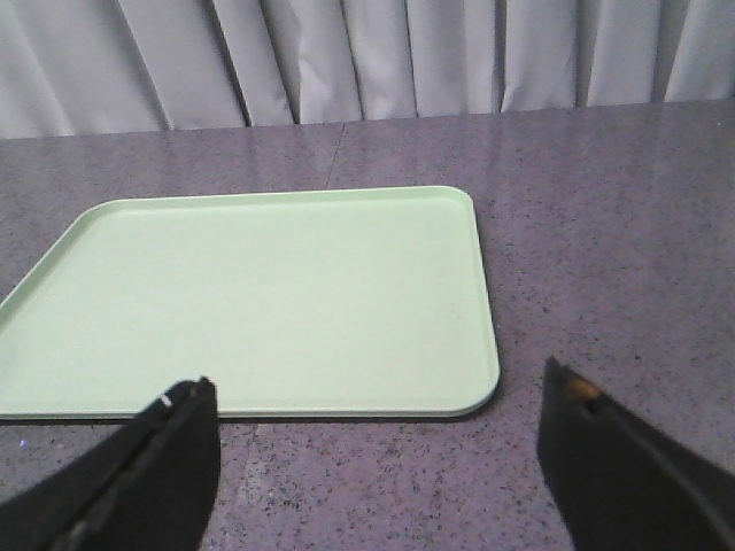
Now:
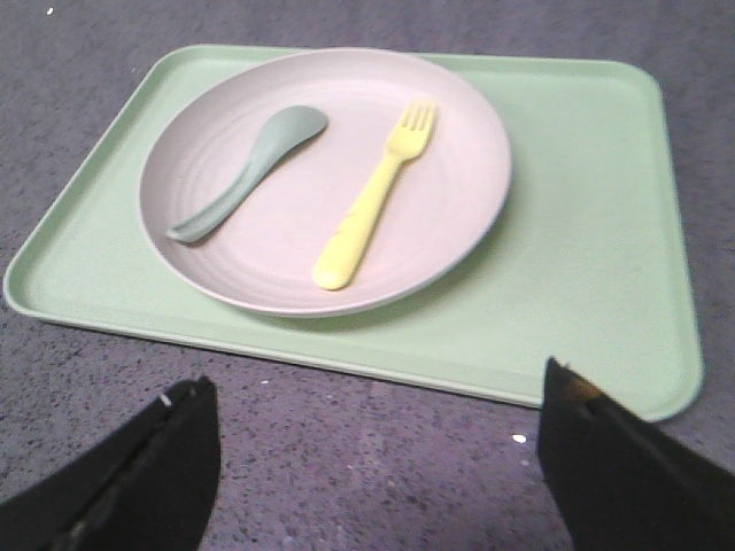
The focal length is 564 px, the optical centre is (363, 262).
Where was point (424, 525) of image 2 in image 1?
[297, 519]
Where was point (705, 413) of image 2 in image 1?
[512, 406]
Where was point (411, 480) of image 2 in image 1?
[288, 489]
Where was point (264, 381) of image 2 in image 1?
hidden
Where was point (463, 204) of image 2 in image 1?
[331, 289]
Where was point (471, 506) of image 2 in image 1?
[336, 499]
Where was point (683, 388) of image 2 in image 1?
[491, 387]
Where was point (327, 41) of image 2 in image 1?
[227, 191]
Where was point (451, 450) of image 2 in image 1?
[321, 462]
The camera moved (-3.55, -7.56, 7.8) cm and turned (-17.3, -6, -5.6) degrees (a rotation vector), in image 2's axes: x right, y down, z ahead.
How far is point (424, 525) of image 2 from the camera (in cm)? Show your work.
Match in image 1: (297, 519)
Lens distortion: small
Without the rotation = (297, 519) rotated by (17.3, 6, 5.6) degrees = (345, 328)
Disparity in y = 328 − 525 = -197 px
Pixels from centre = 328 − 262 = 66 px
Depth = (focal length × move down − pixels from centre × move ahead) / disparity = (564 × (-7.56) − 66 × 7.8) / (-197) = (-4263.84 − 514.8) / (-197) = -4778.64 / (-197) = 24.3 cm
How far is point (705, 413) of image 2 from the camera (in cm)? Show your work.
Match in image 1: (512, 406)
Lens distortion: small
Without the rotation = (512, 406) rotated by (17.3, 6, 5.6) degrees = (565, 251)
Disparity in y = 251 − 413 = -162 px
Pixels from centre = 251 − 262 = -11 px
Depth = (focal length × move down − pixels from centre × move ahead) / disparity = (564 × (-7.56) − (-11) × 7.8) / (-162) = (-4263.84 − (-85.8)) / (-162) = -4178.04 / (-162) = 25.8 cm
